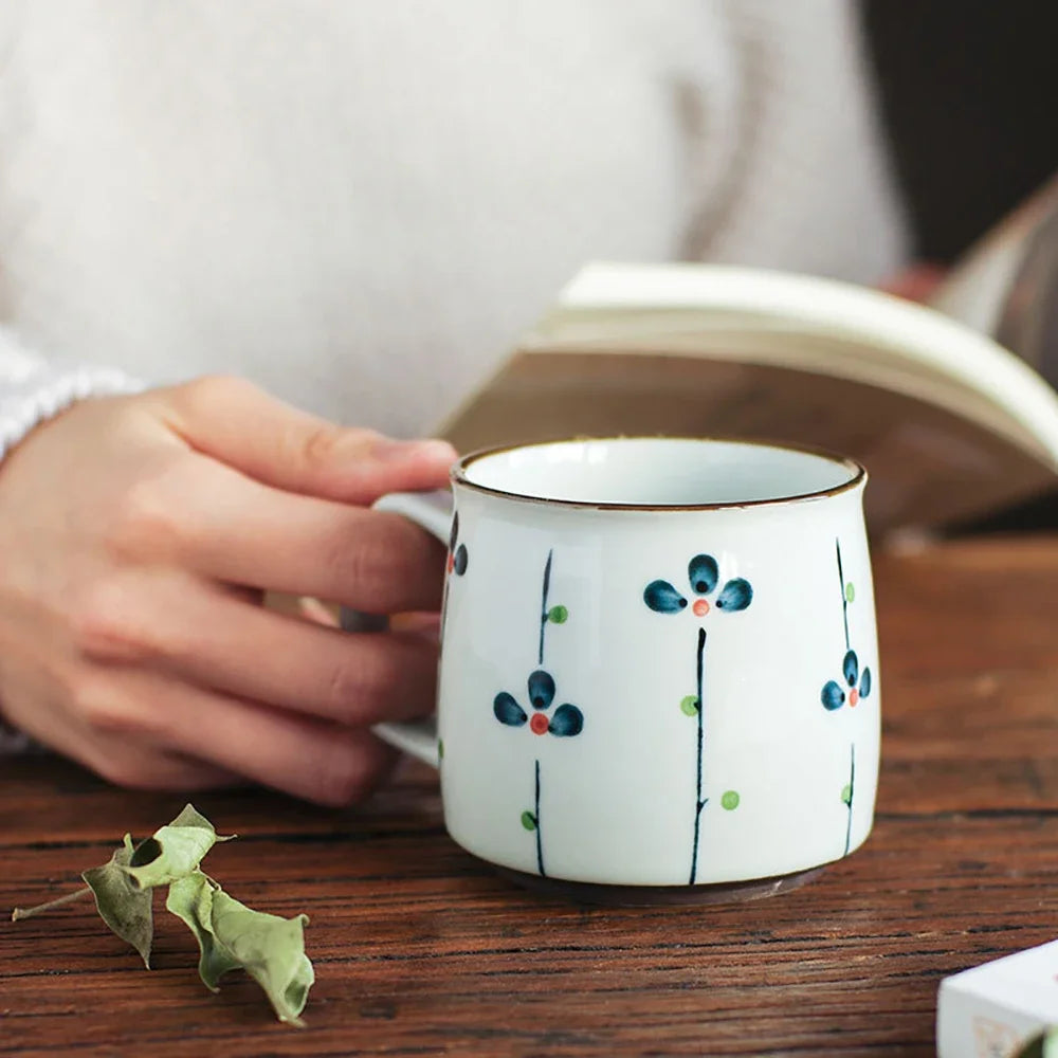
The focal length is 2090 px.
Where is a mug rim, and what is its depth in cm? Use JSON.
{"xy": [731, 504], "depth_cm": 38.5}
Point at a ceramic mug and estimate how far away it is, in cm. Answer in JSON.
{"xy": [652, 662], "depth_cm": 38.8}
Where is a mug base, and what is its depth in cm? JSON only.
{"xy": [658, 893], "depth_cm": 40.3}
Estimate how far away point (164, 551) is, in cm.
45.6
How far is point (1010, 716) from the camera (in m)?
0.533
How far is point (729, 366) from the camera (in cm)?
56.2
